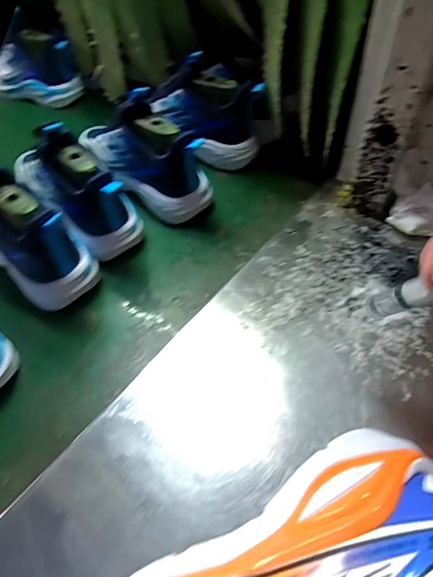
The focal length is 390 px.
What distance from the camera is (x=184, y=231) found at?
0.477m

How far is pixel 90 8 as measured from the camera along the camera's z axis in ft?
1.795

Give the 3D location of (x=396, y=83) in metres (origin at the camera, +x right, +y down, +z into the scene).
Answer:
(0.154, -0.176, 0.330)

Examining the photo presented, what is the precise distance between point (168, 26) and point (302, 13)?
8.42 inches

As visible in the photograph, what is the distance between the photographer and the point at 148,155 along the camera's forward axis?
0.446 metres

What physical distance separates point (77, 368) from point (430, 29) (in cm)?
41.0

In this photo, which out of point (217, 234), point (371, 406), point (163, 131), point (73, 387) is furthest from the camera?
point (217, 234)

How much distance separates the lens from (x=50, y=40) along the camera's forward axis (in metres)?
0.618

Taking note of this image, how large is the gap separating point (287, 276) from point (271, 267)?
0.019 meters

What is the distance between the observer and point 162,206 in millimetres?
470

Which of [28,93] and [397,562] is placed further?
[28,93]

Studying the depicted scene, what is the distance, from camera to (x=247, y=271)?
39.2 cm

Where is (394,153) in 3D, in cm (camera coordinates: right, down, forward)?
(17.2, -13.1, 37.3)

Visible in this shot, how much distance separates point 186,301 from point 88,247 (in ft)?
0.412

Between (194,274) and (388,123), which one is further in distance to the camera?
(194,274)

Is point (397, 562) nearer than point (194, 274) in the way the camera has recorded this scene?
Yes

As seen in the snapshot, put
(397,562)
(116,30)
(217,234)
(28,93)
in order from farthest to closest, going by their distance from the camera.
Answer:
(28,93) > (116,30) > (217,234) > (397,562)

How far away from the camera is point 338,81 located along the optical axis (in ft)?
1.307

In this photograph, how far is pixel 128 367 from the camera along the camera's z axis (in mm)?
361

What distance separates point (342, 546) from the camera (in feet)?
0.551

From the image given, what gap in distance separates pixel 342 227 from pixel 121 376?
0.918ft

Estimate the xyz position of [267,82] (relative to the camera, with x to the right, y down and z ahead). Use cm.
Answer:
(6.1, -25.0, 46.6)

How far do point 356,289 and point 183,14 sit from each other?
16.62 inches
